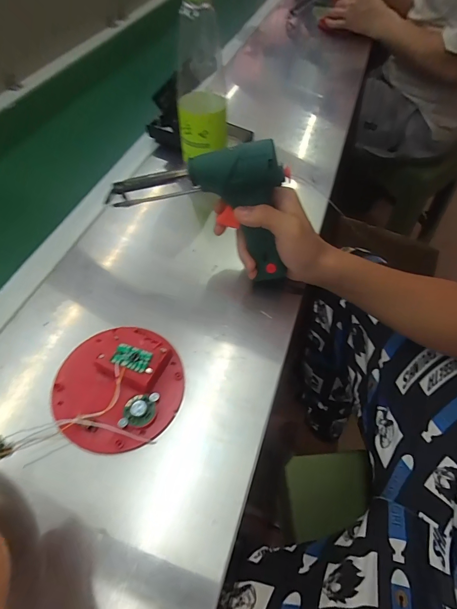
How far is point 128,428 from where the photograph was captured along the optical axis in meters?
0.293

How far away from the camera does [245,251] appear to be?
0.368m

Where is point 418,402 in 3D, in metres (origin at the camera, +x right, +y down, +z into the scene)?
(0.248, 0.128, 0.435)

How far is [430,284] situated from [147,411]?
1.149ft

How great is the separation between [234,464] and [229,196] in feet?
0.829

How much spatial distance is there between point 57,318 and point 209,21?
0.371 metres

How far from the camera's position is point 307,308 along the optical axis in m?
0.616

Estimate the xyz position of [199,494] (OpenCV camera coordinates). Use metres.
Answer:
(-0.024, 0.158, 0.277)

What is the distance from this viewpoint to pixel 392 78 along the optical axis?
938mm

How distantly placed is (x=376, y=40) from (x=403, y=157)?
12.64 inches

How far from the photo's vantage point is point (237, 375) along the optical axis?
1.099ft

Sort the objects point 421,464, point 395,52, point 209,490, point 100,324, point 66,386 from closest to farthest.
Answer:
point 209,490, point 66,386, point 100,324, point 421,464, point 395,52

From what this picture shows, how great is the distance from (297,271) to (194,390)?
169 millimetres

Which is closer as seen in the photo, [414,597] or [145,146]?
[414,597]

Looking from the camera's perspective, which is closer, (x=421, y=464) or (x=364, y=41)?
(x=421, y=464)

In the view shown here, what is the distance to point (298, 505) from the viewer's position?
0.510 metres

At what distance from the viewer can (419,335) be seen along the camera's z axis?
1.313ft

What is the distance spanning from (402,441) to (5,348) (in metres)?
0.481

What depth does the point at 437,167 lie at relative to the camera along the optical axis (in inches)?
40.53

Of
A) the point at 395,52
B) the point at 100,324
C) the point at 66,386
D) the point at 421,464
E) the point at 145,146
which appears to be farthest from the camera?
the point at 395,52

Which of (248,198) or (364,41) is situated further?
(364,41)

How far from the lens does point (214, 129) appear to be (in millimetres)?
429

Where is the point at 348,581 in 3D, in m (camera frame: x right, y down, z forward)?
(0.123, 0.284, 0.341)
